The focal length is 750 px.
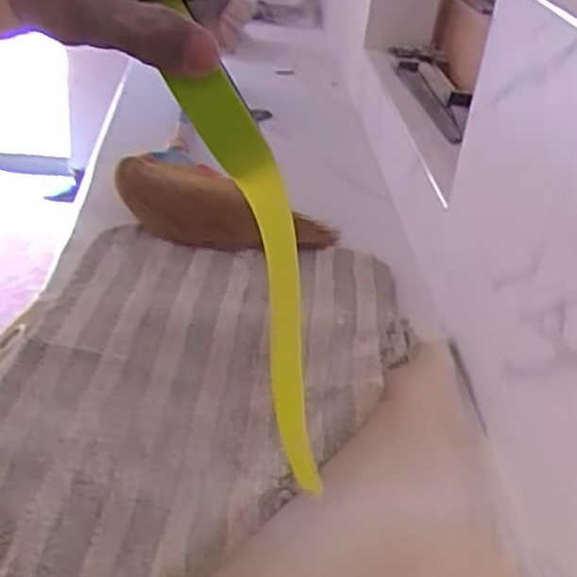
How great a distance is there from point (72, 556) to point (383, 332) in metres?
0.575

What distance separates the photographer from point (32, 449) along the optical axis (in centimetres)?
86.1

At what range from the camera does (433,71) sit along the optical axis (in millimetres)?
1959

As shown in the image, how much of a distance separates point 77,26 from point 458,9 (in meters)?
1.846

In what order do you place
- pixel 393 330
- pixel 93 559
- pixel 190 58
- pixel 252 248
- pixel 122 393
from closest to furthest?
pixel 190 58 < pixel 93 559 < pixel 122 393 < pixel 393 330 < pixel 252 248

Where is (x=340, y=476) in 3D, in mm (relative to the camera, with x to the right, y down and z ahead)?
(65, 235, 937)

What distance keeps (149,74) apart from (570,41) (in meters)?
1.203

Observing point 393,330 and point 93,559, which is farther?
point 393,330

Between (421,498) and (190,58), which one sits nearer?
(190,58)

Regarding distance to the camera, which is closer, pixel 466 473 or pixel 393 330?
pixel 466 473

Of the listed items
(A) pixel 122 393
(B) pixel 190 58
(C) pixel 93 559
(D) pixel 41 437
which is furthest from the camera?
(A) pixel 122 393

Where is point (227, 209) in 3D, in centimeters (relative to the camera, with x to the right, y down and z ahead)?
(-11.0, -14.3, 136.4)

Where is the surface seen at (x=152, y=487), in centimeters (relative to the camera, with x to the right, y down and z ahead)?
(-15.6, 22.9, 86.8)

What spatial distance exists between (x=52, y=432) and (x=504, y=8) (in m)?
0.788

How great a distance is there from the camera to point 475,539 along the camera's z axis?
836 millimetres

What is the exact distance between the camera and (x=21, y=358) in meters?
1.013

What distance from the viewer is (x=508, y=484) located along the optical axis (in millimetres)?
858

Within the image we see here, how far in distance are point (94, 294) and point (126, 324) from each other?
0.337ft

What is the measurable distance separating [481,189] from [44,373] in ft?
2.292

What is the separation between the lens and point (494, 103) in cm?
103.9

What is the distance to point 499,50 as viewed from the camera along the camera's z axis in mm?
1019

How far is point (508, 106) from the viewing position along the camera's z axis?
1.013 m

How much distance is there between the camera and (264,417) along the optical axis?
1.014m
